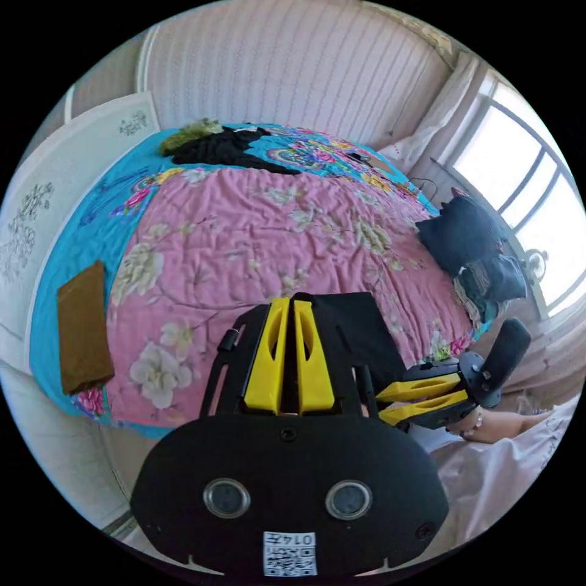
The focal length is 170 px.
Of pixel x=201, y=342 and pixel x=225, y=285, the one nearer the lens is pixel x=201, y=342.
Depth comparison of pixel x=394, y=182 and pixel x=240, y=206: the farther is pixel x=394, y=182.
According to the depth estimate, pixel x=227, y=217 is forty-eight centimetres from the camera.
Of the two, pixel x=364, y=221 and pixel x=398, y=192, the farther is pixel x=398, y=192.
